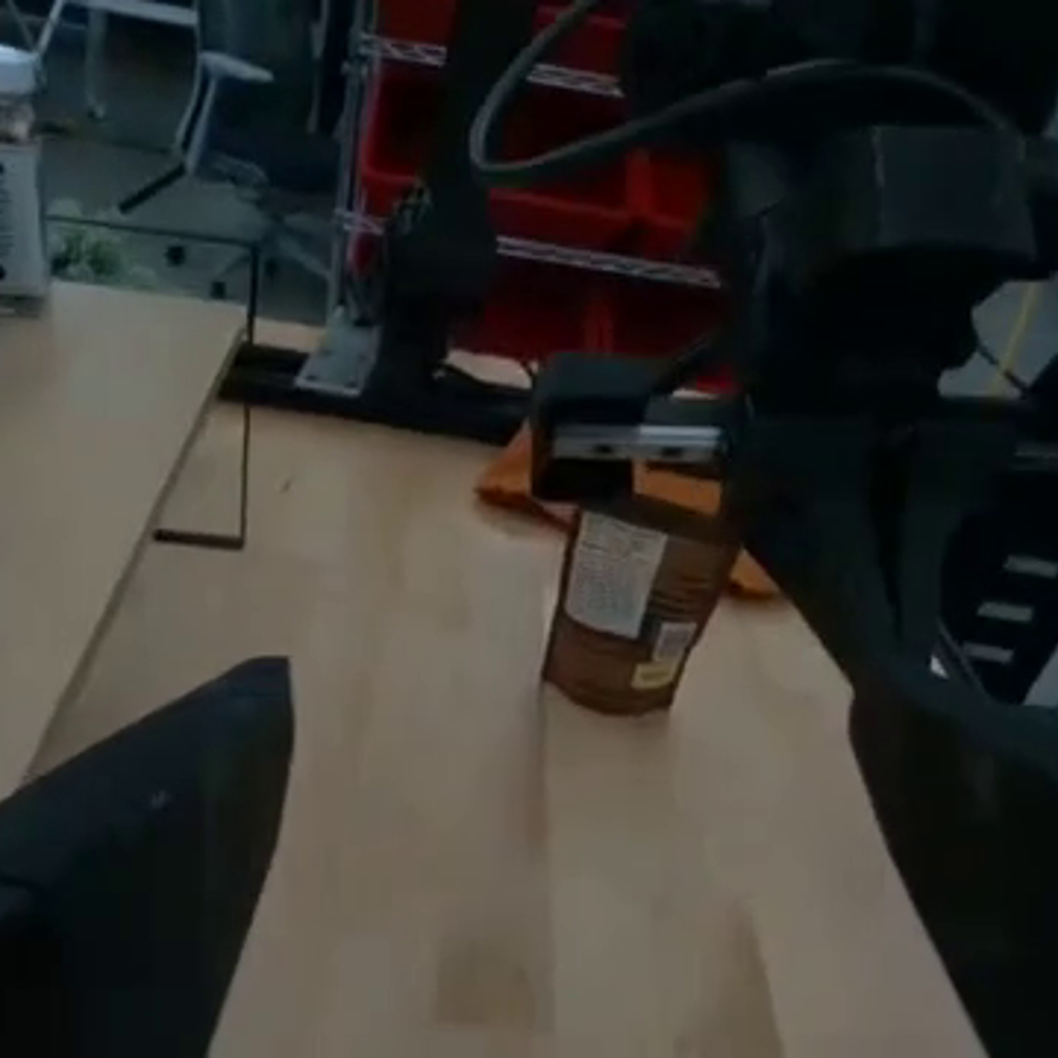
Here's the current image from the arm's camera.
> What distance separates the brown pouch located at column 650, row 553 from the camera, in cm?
44.4cm.
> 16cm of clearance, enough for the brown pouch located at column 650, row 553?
Yes.
